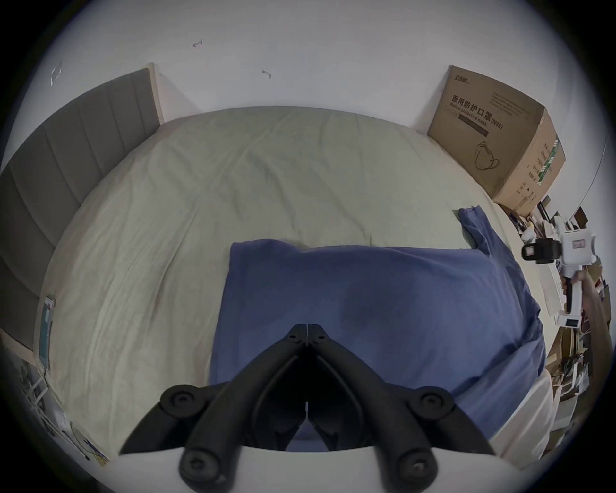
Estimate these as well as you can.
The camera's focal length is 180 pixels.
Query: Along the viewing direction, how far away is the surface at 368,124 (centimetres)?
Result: Close to 62.4 cm.
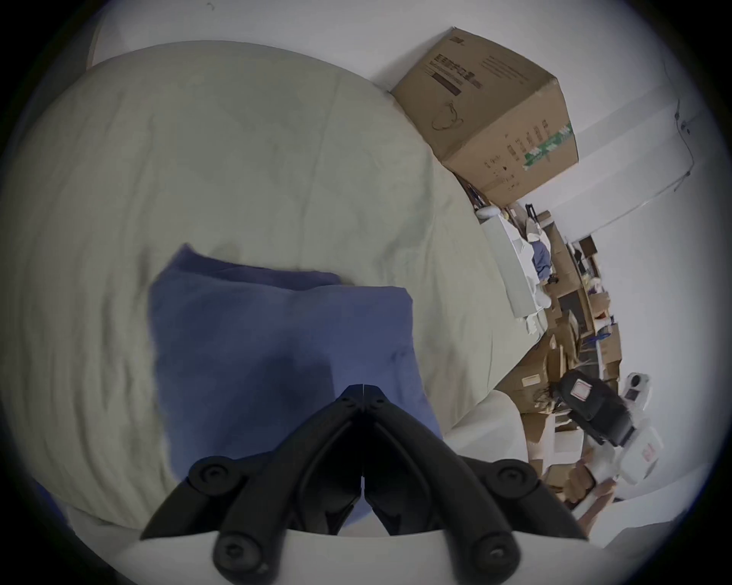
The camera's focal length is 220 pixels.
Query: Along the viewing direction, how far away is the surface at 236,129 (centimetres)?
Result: Close to 20.2 cm.
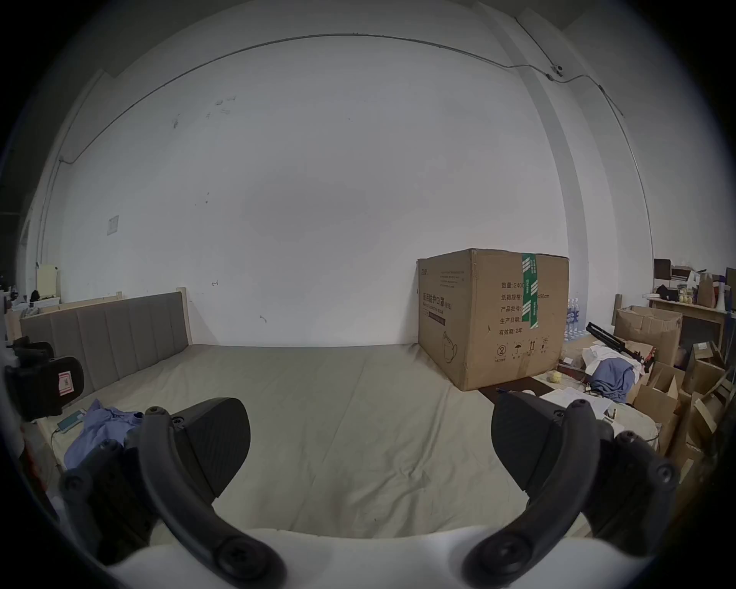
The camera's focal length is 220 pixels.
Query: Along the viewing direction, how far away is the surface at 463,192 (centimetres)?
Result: Close to 121.4 cm.
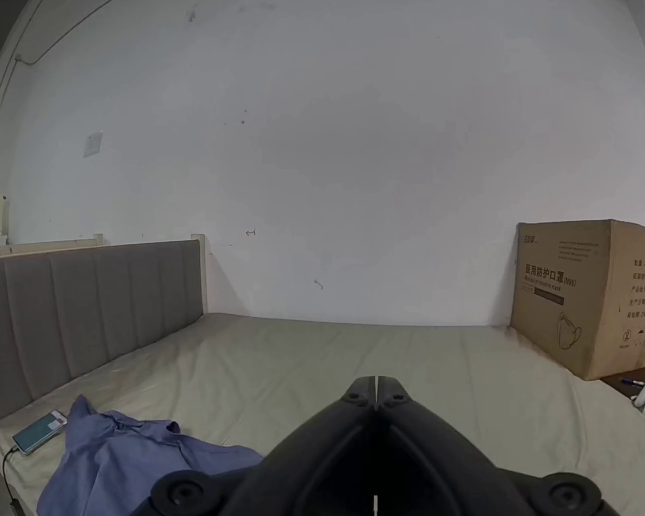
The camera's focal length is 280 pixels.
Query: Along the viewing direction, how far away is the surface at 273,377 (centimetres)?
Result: Close to 72.9 cm.
